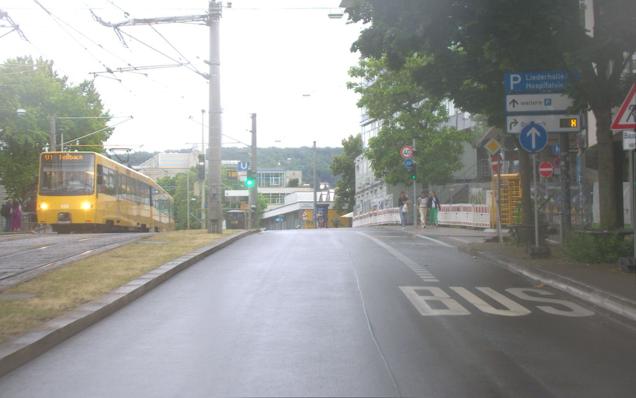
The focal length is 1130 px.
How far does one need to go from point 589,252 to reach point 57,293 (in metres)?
10.5

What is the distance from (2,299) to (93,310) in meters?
1.14

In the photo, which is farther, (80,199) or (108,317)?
(80,199)

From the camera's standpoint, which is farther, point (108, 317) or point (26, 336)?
point (108, 317)

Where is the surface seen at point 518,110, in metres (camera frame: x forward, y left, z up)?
(26.89, -4.80, 1.99)

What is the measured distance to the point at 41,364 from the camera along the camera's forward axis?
925 cm

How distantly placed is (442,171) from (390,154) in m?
3.71

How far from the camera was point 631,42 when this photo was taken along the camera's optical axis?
1893 cm

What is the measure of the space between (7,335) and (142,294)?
16.2 feet

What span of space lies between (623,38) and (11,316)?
11641mm

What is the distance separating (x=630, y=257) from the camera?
2036 cm

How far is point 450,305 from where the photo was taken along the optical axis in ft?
45.6

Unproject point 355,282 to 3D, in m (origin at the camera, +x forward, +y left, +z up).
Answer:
(16.94, -0.59, -1.29)

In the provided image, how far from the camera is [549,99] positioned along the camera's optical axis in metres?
26.8

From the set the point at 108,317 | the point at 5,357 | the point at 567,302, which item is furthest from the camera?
the point at 567,302

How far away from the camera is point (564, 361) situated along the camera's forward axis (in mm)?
9595

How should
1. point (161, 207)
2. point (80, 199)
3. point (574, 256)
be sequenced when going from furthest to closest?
point (161, 207) → point (80, 199) → point (574, 256)

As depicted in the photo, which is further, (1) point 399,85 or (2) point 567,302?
(1) point 399,85

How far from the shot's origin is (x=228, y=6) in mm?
38006

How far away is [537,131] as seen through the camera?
23390 millimetres

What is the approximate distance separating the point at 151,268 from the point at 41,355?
8.25 m

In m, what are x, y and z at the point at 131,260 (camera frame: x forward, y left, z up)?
(19.29, 3.14, -1.11)

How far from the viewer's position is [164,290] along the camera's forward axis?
15743 mm
